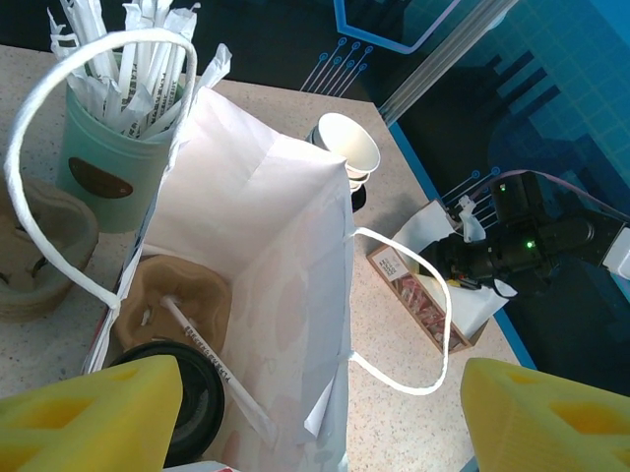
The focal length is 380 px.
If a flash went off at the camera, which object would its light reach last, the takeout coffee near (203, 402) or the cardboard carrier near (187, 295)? The cardboard carrier.
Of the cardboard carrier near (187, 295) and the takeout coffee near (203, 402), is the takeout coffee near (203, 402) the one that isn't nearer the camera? No.
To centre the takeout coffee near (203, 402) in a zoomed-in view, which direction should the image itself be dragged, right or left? Right.
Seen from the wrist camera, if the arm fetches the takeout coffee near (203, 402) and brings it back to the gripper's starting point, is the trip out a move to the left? Yes.
